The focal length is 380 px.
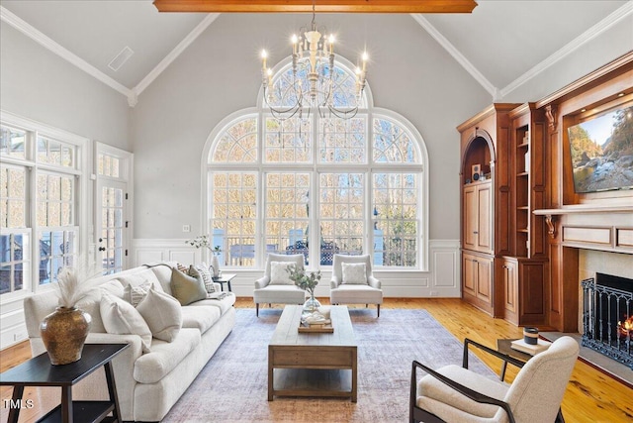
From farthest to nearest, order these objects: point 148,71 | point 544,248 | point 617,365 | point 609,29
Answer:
point 148,71, point 544,248, point 609,29, point 617,365

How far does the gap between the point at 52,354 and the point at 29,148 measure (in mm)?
3528

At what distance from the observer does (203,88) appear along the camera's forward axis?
682cm

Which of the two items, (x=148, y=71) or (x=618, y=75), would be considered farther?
(x=148, y=71)

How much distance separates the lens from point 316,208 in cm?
687

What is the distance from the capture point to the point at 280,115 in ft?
22.5

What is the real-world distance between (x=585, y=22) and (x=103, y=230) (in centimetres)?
720

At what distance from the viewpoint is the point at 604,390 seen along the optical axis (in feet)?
10.4

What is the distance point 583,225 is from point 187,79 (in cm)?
638

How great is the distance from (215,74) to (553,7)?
16.9 feet

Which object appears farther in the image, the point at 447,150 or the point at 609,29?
the point at 447,150

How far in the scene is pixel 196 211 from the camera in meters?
6.83

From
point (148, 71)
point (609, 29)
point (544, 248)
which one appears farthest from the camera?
point (148, 71)

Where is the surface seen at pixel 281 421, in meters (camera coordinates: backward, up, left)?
(-2.67, -1.46, 0.25)

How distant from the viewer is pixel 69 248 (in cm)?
538

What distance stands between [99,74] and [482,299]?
22.4 ft

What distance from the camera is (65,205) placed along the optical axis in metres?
5.33

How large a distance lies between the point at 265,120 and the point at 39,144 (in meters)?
3.41

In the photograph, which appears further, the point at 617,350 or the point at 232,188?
the point at 232,188

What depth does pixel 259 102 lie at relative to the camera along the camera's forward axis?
6.81 meters

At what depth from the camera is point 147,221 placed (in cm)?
686

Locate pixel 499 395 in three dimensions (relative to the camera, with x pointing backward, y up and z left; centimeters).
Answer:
(-216, -104, -104)

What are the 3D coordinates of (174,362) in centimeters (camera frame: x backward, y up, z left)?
(-277, -109, 103)
